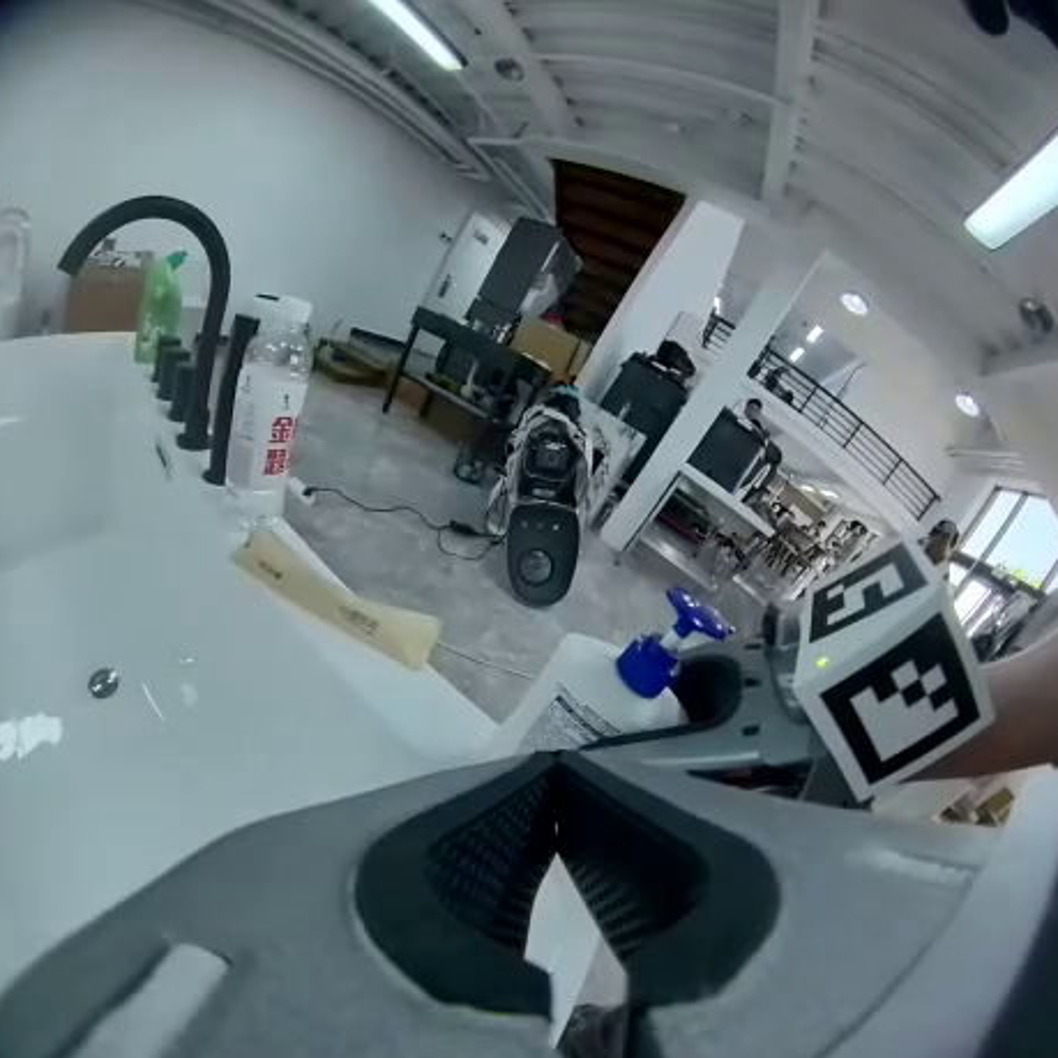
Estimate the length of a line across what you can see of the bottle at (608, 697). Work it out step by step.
True size: about 6.0 cm
Edge pixels: (580, 635), (625, 733)
Apparent size = sqrt((625 - 580)^2 + (733 - 635)^2) = 108 px
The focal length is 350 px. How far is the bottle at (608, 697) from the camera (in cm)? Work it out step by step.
Depth = focal length * true size / apparent size = 350 * 6.0 / 108 = 19.4 cm
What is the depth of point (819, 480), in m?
6.765
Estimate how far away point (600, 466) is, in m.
2.034
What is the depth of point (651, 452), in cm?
257.0
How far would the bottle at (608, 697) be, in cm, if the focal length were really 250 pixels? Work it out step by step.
Depth = focal length * true size / apparent size = 250 * 6.0 / 108 = 13.9 cm
